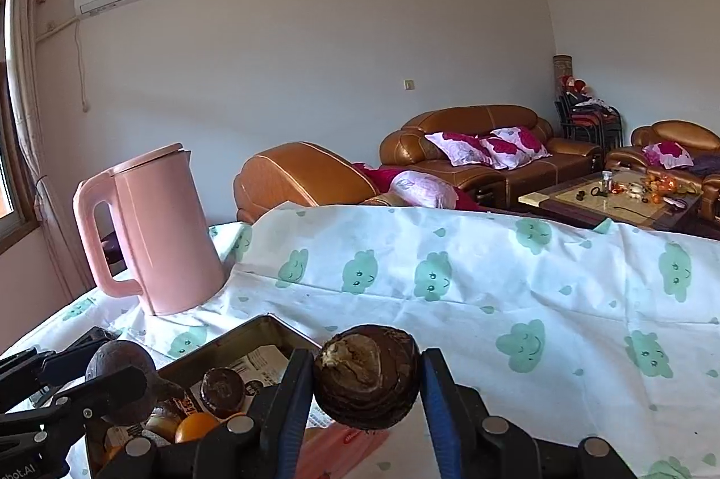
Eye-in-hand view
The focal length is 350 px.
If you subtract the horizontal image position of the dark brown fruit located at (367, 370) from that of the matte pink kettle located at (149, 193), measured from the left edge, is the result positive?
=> No
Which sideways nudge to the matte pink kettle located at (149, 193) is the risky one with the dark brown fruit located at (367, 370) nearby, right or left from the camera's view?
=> Right
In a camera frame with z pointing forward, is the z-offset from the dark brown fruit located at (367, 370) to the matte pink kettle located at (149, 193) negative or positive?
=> Positive
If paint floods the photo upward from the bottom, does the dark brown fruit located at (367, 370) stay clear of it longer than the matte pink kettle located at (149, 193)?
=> No
